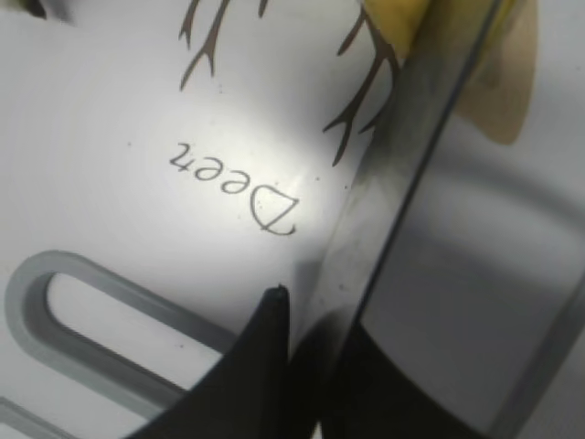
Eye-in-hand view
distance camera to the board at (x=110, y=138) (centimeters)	14.7
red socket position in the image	not in this picture
